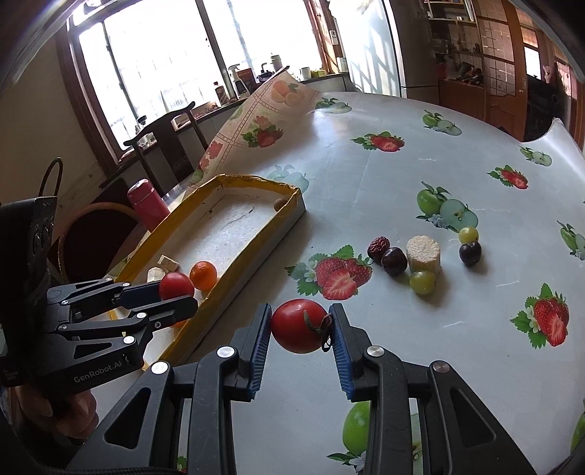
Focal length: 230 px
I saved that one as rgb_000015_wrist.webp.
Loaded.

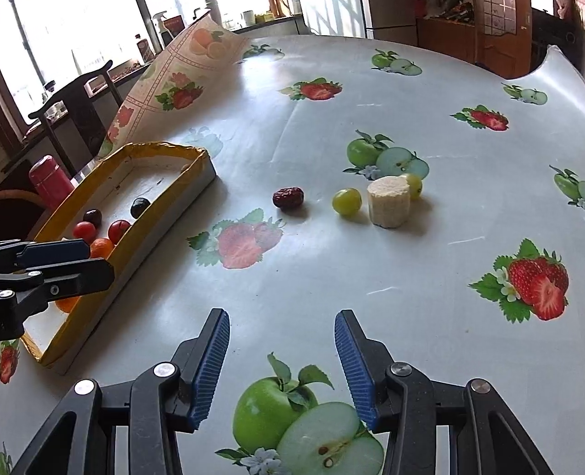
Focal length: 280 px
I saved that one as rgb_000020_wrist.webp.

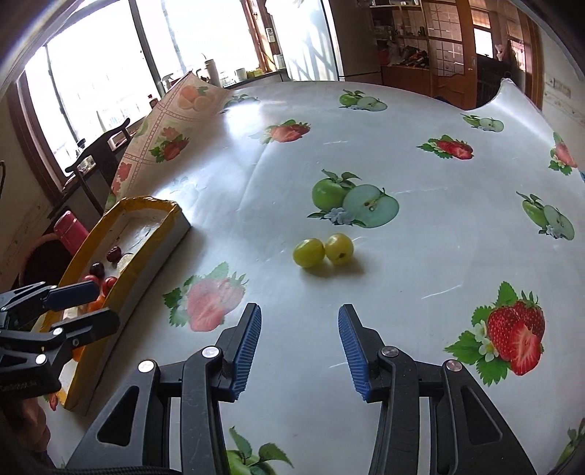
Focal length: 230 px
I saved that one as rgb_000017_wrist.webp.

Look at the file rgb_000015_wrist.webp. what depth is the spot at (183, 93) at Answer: 104.4 cm
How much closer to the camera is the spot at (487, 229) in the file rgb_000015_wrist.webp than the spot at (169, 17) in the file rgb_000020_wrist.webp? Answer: 83.3 cm
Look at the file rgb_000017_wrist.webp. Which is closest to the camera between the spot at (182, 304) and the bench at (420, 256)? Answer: the bench at (420, 256)
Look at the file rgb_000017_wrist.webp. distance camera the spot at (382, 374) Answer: 7.0 cm
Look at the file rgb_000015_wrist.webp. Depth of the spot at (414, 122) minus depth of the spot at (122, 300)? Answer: 22.8 cm
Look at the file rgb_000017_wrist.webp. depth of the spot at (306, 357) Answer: 13.8 cm
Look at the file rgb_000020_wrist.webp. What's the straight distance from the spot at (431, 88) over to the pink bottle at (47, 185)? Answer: 68.5 cm
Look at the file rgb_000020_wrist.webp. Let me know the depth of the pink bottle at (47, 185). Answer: 36.7 cm
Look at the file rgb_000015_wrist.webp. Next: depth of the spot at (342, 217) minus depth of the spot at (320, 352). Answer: 10.6 cm
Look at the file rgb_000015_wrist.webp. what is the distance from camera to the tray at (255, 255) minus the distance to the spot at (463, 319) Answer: 9.2 cm
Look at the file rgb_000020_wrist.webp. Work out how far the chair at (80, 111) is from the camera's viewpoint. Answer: 90.1 cm
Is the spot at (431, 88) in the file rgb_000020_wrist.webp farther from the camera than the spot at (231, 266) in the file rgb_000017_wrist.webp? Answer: yep
